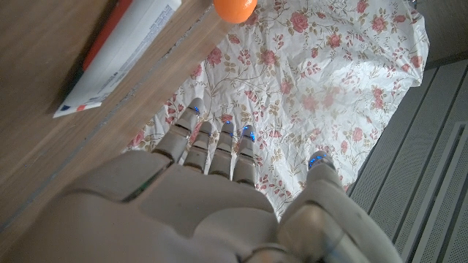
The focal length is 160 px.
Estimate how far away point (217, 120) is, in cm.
59.8
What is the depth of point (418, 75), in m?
0.821
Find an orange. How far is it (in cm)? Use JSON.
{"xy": [235, 10], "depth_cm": 26.2}
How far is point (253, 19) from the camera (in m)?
0.620
